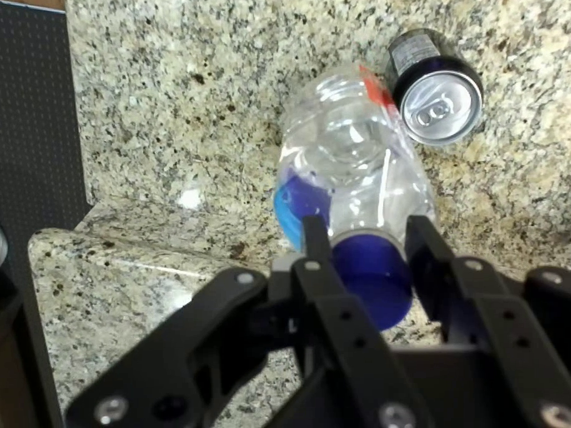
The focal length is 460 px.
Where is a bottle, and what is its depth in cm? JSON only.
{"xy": [351, 175], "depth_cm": 19.3}
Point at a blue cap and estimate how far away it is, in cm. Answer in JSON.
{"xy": [371, 266], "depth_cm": 15.5}
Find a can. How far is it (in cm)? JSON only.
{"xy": [435, 82], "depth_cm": 30.8}
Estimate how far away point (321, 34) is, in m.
0.416
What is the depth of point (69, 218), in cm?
166.1
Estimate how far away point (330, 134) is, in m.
0.207
